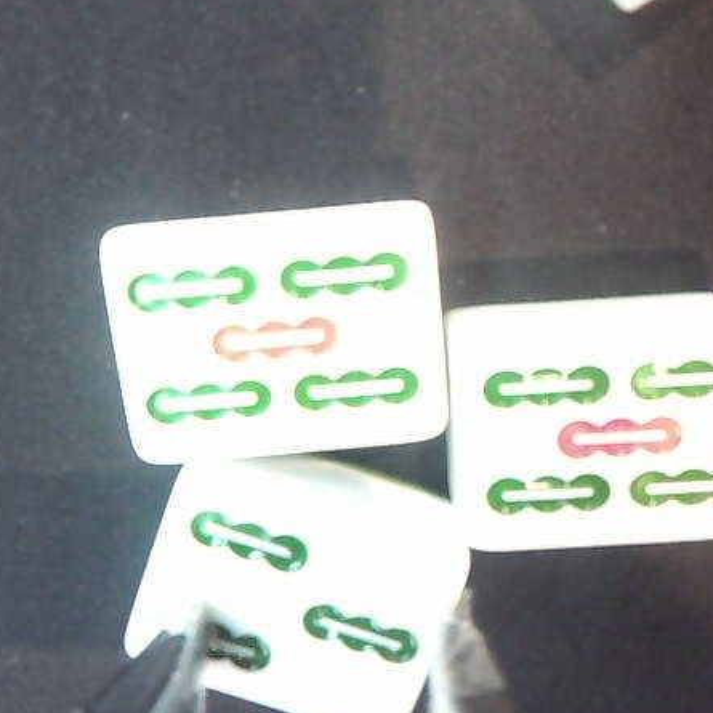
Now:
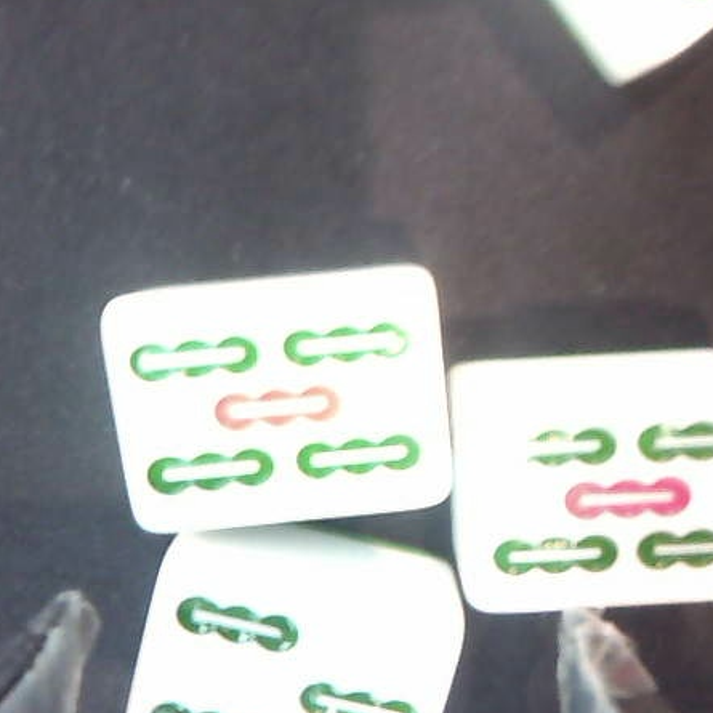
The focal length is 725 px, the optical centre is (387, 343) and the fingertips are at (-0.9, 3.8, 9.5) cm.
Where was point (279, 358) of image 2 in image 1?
[277, 289]
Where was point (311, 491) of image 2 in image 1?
[308, 423]
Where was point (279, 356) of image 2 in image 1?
[276, 287]
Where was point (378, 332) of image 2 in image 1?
[376, 264]
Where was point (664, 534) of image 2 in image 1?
[656, 473]
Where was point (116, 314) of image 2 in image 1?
[113, 239]
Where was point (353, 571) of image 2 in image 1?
[352, 499]
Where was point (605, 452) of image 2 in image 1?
[598, 390]
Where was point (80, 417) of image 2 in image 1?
[81, 353]
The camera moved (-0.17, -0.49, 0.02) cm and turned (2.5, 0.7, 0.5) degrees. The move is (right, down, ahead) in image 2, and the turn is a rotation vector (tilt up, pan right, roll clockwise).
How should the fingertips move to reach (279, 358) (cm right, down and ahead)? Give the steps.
Same point in image 1: (277, 289)
Lens distortion: small
Without the rotation = (277, 289) rotated by (-2.5, -0.7, -0.5) degrees = (268, 322)
Shift in y = 322 - 358 = -36 px
Pixels from centre = 322 - 343 = -21 px
Depth = (focal length * move down - pixels from centre * move ahead) / shift = (725 * (-0.49) - (-21) * 0.02) / (-36) = (-355.25 - (-0.42)) / (-36) = -354.83 / (-36) = 9.9 cm
Right of the camera = (x - centre x) * depth / focal length = (279 - 387) * 9.9 / 725 = -1.5 cm
Down from the camera = (y - centre y) * depth / focal length = (358 - 343) * 9.9 / 725 = 0.2 cm
Offset = (right, down, depth) - fingertips = (-1.5, 0.2, 9.9) - (-0.9, 3.8, 9.5) = (-0.6, -3.6, 0.4) cm
Between the fingers? no
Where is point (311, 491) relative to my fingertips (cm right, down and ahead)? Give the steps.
Same point in image 1: (308, 423)
Lens distortion: small
Without the rotation = (308, 423) rotated by (-2.5, -0.7, -0.5) degrees = (299, 456)
Shift in y = 456 - 491 = -35 px
Pixels from centre = 456 - 343 = 113 px
Depth = (focal length * move down - pixels from centre * move ahead) / shift = (725 * (-0.49) - 113 * 0.02) / (-35) = (-355.25 - 2.26) / (-35) = -357.51 / (-35) = 10.2 cm
Right of the camera = (x - centre x) * depth / focal length = (311 - 387) * 10.2 / 725 = -1.1 cm
Down from the camera = (y - centre y) * depth / focal length = (491 - 343) * 10.2 / 725 = 2.1 cm
Offset = (right, down, depth) - fingertips = (-1.1, 2.1, 10.2) - (-0.9, 3.8, 9.5) = (-0.2, -1.7, 0.7) cm
Between the fingers? maybe
